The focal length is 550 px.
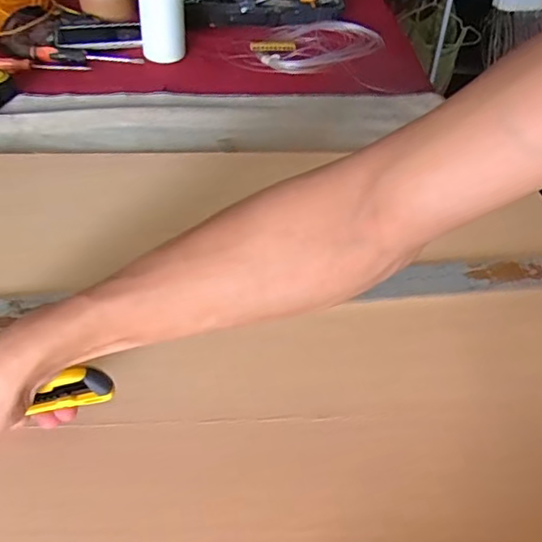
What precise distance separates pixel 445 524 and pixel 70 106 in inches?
27.17

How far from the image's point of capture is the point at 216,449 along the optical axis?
1.366 feet

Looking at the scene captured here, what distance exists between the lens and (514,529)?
0.384 metres

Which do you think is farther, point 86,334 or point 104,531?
point 104,531

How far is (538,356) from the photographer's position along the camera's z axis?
1.595 feet

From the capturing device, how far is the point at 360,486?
0.398 m

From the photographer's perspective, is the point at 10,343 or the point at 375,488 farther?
the point at 375,488

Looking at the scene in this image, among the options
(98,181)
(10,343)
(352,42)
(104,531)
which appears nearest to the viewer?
(10,343)

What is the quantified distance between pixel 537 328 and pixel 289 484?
0.891 ft

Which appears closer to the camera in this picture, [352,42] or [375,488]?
[375,488]

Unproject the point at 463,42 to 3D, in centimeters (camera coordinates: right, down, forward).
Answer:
(67.5, -80.4, 188.4)

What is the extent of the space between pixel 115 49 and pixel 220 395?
72.1 cm

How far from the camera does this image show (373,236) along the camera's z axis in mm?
295

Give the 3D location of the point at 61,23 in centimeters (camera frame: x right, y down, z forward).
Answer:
(-38.8, -46.1, 98.8)

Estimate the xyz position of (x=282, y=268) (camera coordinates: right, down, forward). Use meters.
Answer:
(0.006, -0.002, 0.306)

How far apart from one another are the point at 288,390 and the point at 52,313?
204 millimetres

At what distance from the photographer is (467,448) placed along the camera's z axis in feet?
1.386

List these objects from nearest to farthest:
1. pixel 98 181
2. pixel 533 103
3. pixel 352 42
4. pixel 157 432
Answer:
pixel 533 103
pixel 157 432
pixel 98 181
pixel 352 42

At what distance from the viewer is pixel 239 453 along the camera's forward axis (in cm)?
41.5

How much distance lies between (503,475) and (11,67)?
0.863m

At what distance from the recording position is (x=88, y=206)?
605 millimetres

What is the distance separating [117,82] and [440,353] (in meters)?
0.645

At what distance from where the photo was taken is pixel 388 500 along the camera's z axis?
392mm
